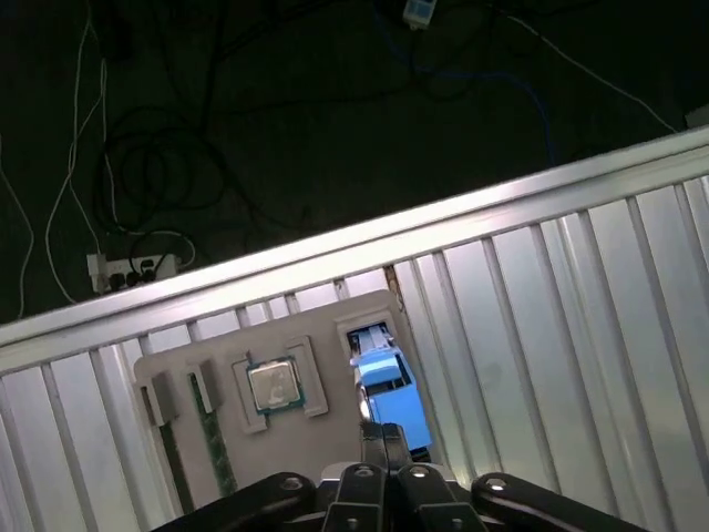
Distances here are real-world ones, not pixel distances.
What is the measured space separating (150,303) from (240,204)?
86.9 cm

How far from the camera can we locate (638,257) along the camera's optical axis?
0.343 m

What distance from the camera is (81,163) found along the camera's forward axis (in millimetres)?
1175

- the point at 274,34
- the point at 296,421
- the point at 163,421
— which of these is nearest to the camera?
the point at 163,421

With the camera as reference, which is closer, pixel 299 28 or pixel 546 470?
pixel 546 470

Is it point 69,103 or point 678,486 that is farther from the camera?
point 69,103

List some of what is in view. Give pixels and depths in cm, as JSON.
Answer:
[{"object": "grey fixture tray", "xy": [332, 321], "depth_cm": 33.3}, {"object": "disk", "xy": [388, 382], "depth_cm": 18.5}, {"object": "processor chip", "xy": [274, 385], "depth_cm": 32.0}]

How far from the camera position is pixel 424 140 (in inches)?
46.33

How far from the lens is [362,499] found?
9.8 centimetres

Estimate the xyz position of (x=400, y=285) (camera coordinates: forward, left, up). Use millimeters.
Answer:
(341, -36, -10)

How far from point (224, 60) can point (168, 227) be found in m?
0.472

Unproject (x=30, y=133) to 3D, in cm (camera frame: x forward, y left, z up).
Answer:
(117.9, 88.2, 37.6)

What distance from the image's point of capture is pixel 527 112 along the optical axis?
1180 mm

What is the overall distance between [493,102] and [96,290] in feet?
3.829

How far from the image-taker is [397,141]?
1.175 m

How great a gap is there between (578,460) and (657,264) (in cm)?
16.7

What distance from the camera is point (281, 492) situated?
0.343 ft

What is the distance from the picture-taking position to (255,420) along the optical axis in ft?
1.057
